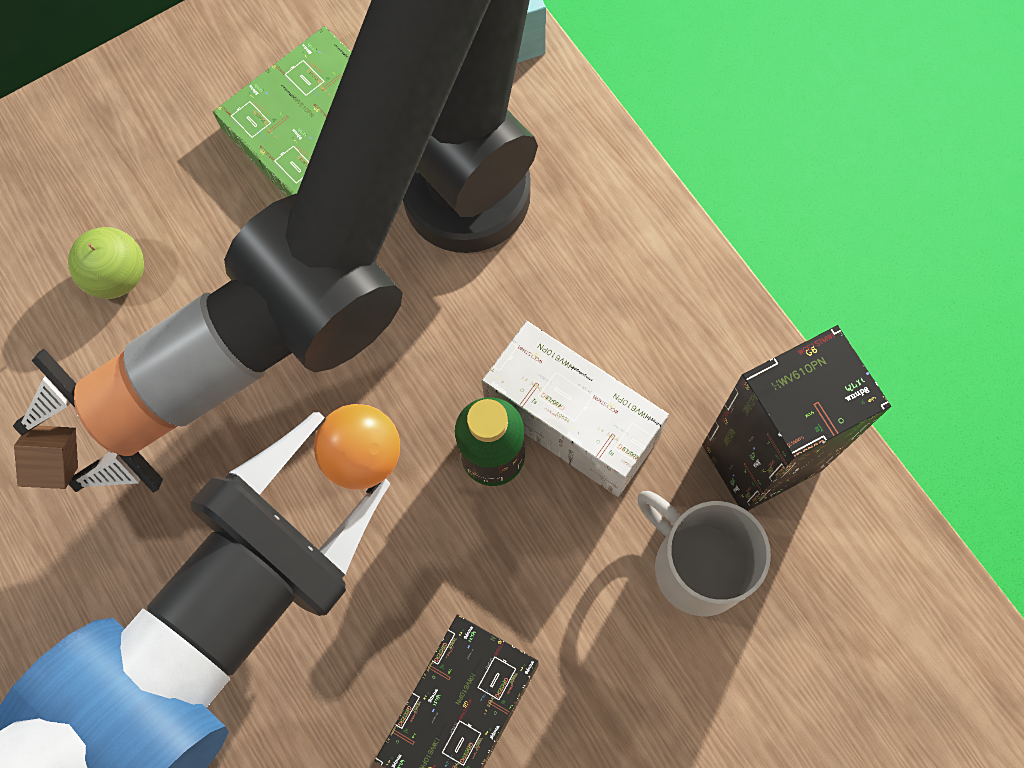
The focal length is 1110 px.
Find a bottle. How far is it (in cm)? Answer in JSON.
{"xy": [490, 441], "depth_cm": 83.5}
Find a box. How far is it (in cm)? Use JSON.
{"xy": [575, 408], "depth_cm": 86.9}
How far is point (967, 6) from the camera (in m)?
2.01
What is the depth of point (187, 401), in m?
0.80
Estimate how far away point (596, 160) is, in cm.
101.9
